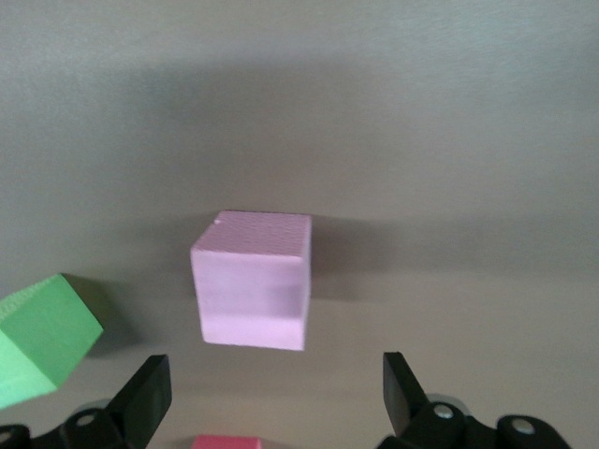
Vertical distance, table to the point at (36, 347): 5.2 centimetres
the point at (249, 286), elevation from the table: 6.0 centimetres
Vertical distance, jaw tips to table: 9.8 centimetres
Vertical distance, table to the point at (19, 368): 6.2 centimetres
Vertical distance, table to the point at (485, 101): 0.0 centimetres
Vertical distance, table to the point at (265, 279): 6.0 centimetres
